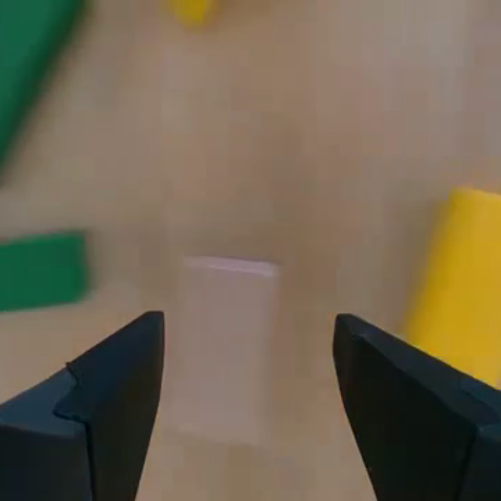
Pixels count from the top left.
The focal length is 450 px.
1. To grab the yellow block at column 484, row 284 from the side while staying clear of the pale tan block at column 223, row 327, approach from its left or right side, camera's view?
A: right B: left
A
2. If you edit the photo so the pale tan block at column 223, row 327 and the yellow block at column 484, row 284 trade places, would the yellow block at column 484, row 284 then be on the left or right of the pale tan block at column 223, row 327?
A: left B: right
A
